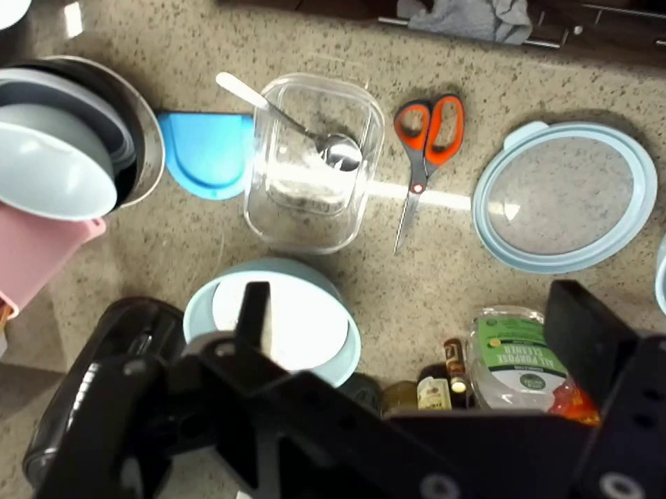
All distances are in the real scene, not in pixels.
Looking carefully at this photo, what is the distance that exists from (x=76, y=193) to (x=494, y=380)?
0.506 meters

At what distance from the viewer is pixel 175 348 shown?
0.704 m

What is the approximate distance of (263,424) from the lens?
3.69 inches

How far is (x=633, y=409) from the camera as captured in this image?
0.296ft

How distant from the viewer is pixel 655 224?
59.0cm

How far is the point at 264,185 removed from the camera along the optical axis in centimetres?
58.9

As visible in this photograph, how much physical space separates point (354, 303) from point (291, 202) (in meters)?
0.176

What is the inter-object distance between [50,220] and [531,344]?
1.892 feet

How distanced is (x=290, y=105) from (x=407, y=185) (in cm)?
15.9

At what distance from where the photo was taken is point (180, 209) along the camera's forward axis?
623mm

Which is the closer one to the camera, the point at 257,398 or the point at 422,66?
the point at 257,398

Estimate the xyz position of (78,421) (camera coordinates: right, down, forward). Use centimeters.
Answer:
(-4.6, 3.1, 9.0)

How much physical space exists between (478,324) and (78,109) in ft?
1.715

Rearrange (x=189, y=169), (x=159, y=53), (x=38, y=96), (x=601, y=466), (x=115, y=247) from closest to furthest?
1. (x=601, y=466)
2. (x=38, y=96)
3. (x=159, y=53)
4. (x=189, y=169)
5. (x=115, y=247)

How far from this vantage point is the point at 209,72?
52.3 cm

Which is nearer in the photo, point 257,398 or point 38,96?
point 257,398

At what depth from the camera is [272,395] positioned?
0.092 m

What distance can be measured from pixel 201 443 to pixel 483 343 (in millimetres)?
564

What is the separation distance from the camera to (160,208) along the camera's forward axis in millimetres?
623

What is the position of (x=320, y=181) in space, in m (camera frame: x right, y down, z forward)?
(-0.015, -0.078, 0.580)

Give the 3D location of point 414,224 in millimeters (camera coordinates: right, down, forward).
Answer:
(97, -30, 611)

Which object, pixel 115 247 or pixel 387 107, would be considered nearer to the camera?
pixel 387 107

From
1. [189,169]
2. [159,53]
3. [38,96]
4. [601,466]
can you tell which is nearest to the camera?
[601,466]
